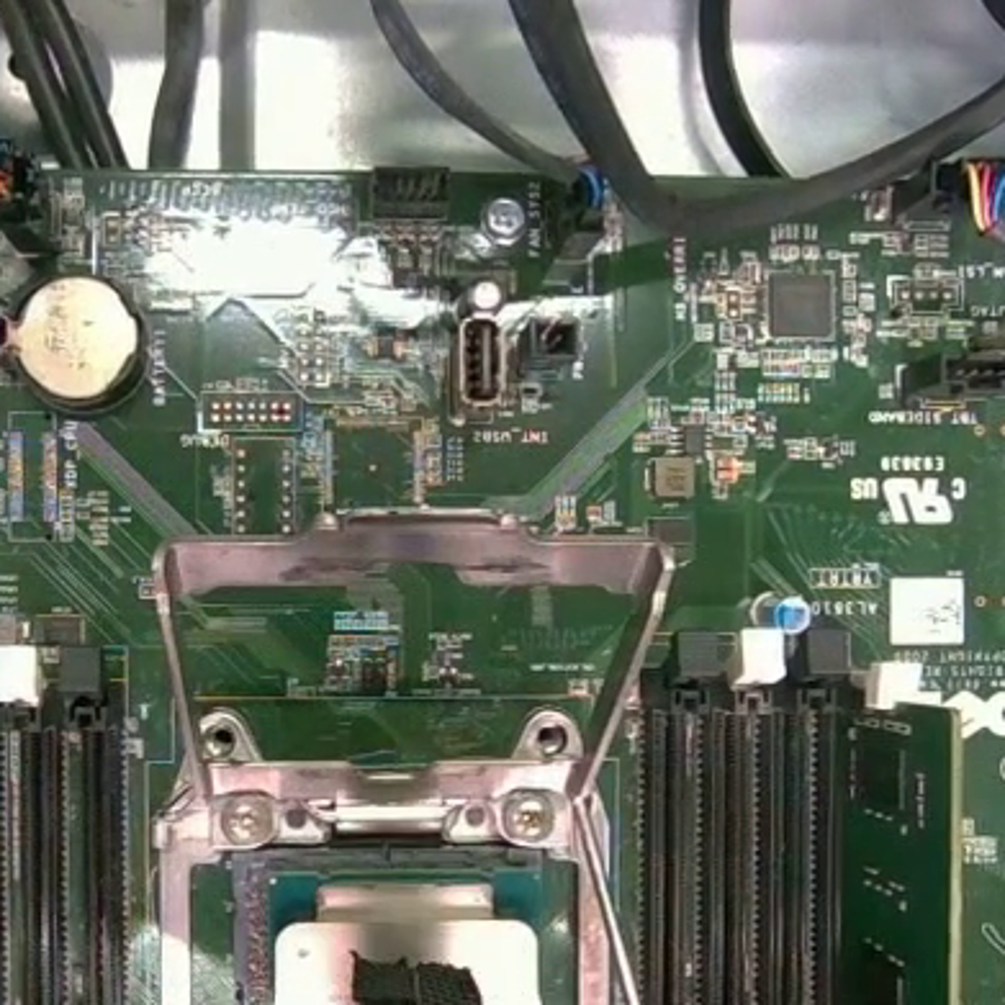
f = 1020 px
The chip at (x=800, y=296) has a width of 11 mm.
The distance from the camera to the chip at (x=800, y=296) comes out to 177 mm.
